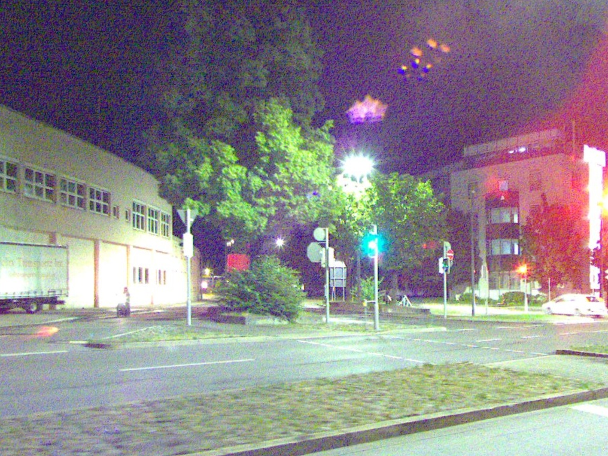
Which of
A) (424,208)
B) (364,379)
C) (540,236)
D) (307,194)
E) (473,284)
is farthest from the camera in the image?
(473,284)

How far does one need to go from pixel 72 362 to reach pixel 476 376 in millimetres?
6954

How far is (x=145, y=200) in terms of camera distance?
174ft

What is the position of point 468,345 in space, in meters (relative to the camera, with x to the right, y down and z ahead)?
(4.13, 2.90, 15.31)

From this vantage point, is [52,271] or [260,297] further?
[52,271]

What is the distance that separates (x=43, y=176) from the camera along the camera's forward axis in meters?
37.1

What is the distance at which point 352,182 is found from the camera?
49.6m

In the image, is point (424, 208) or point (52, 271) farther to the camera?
point (424, 208)

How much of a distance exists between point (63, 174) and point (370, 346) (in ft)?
103

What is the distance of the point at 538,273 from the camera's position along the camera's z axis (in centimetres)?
6617

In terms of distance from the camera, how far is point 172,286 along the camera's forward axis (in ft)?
205

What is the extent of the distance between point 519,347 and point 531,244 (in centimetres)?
5312

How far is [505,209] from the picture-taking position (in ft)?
250

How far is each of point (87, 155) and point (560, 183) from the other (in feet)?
168

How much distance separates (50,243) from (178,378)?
87.0 feet

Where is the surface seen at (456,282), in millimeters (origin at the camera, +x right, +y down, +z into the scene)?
(18963, 6657, 76365)

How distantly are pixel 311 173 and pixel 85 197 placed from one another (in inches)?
948

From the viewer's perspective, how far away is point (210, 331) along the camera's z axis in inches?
695

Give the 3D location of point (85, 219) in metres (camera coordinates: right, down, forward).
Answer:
(-15.91, -0.66, 41.58)

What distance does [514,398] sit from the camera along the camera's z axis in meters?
7.35

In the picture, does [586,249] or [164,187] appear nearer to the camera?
[164,187]

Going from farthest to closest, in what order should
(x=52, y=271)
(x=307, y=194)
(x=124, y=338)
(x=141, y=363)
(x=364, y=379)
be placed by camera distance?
1. (x=52, y=271)
2. (x=307, y=194)
3. (x=124, y=338)
4. (x=141, y=363)
5. (x=364, y=379)

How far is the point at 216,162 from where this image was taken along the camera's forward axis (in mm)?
24372
